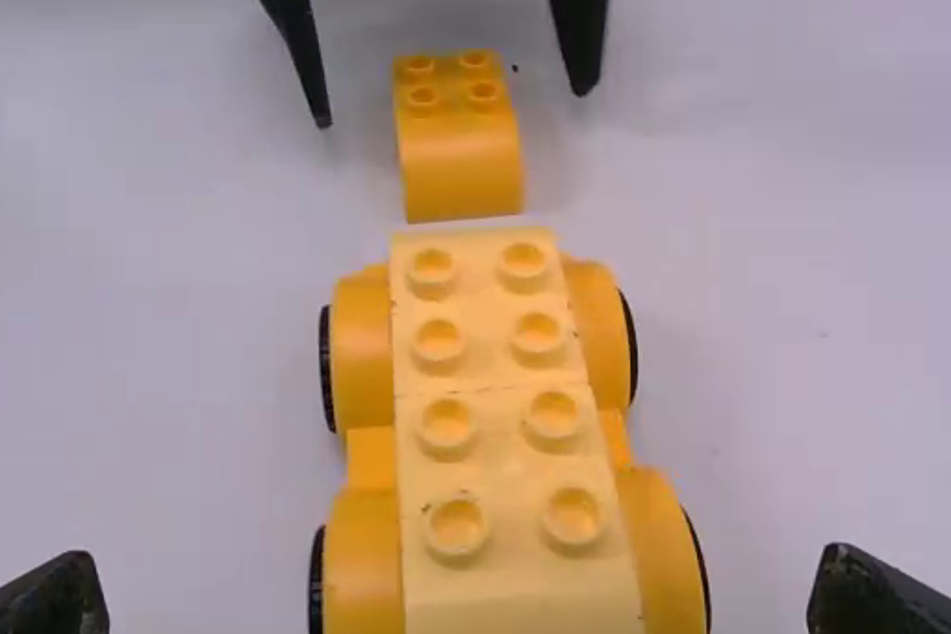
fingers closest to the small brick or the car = car
